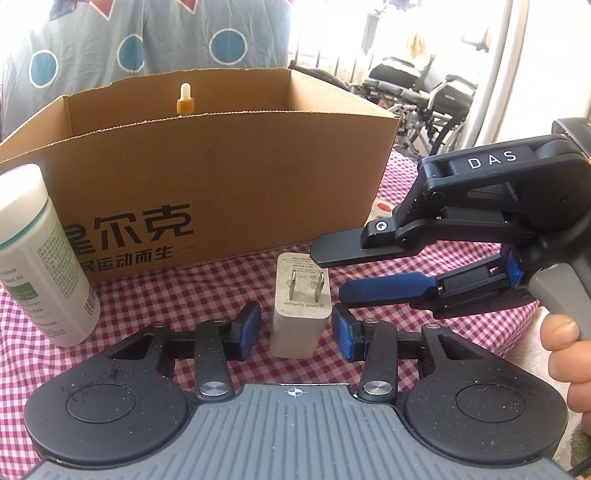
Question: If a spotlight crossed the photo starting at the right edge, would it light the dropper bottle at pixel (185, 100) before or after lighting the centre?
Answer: After

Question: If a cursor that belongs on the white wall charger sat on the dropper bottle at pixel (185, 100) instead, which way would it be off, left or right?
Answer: Left

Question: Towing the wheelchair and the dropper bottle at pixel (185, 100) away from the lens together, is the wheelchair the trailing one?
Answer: No

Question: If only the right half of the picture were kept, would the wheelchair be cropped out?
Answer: No

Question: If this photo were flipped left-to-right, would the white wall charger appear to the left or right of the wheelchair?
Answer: Right

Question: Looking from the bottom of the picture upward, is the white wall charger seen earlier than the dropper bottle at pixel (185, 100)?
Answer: Yes

